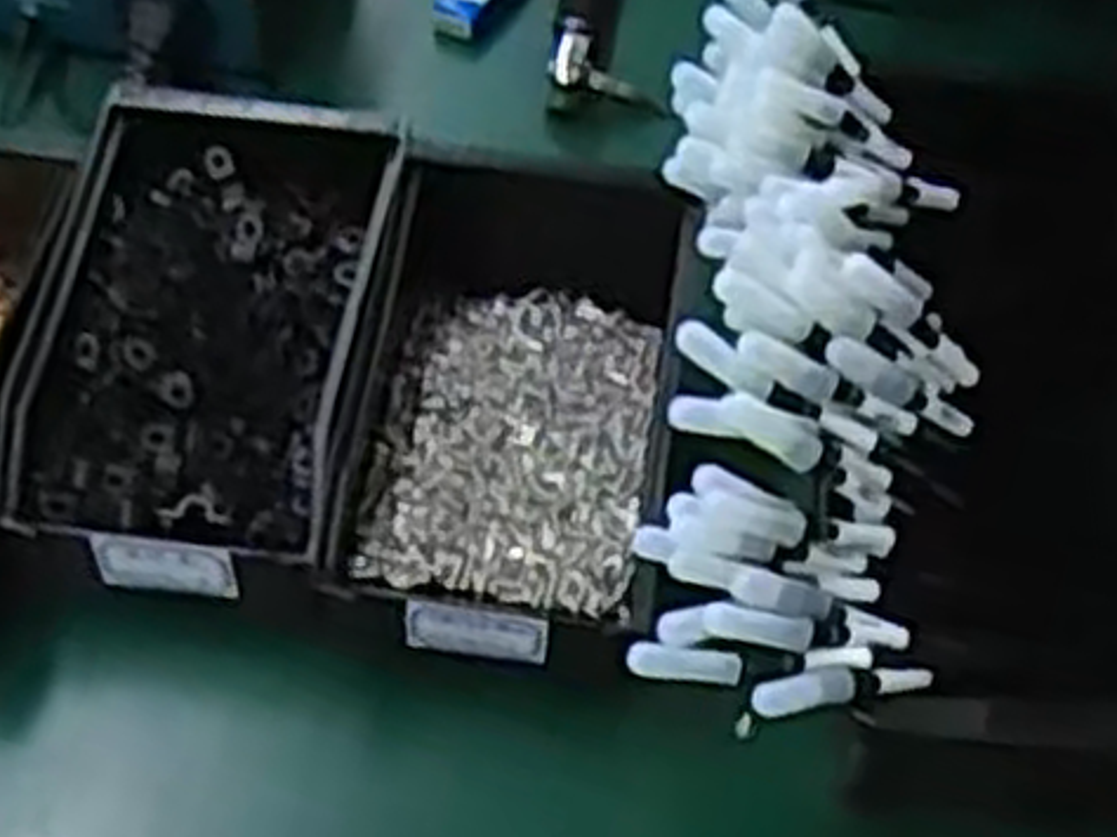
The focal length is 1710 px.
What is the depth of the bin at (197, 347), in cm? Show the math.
Endpoints: (240, 103), (132, 588)
True size ≈ 16.7 cm
Apparent size = √((240 - 132)² + (588 - 103)²) = 497 px
Depth = focal length · true size / apparent size = 1710 · 16.7 / 497 = 57.5 cm
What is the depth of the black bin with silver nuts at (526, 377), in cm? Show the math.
Endpoints: (536, 168), (477, 657)
True size ≈ 16.5 cm
Apparent size = √((536 - 477)² + (657 - 168)²) = 493 px
Depth = focal length · true size / apparent size = 1710 · 16.5 / 493 = 57.2 cm
